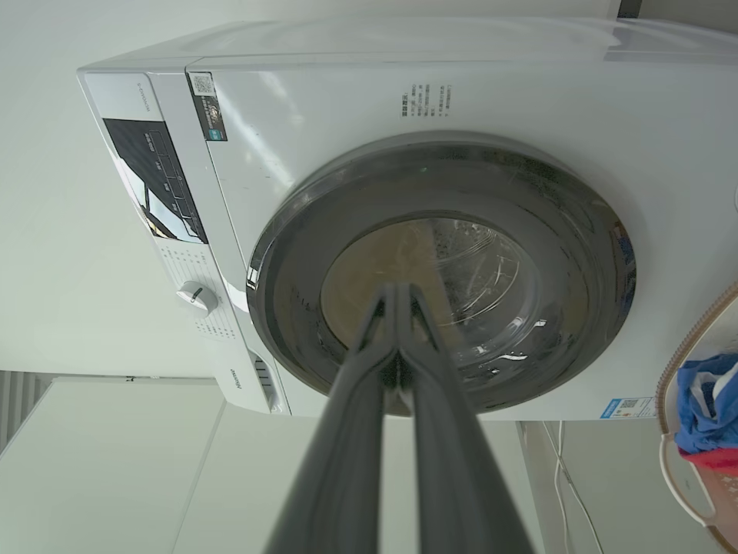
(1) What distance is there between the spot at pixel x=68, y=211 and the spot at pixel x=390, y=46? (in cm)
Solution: Close to 96.2 cm.
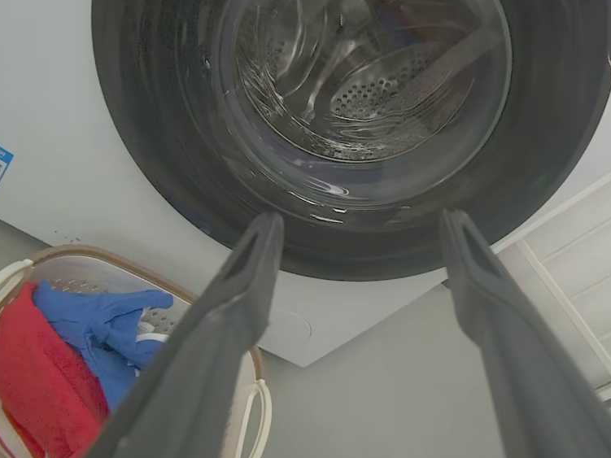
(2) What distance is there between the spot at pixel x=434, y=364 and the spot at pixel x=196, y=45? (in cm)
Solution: Close to 101.5 cm.
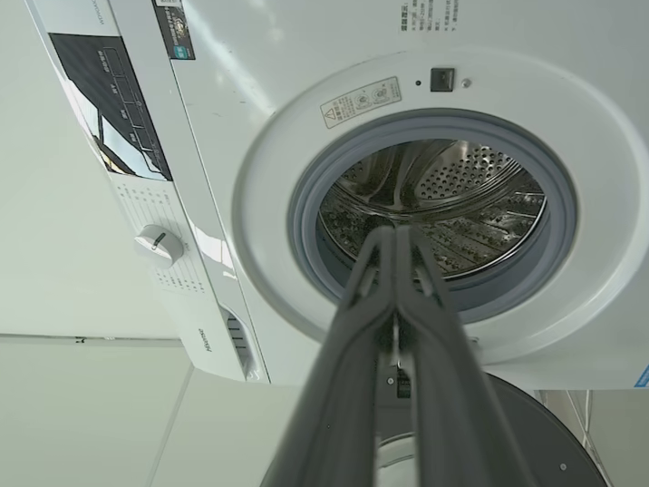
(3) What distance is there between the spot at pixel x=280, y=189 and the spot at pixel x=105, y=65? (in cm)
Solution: Close to 19.5 cm.
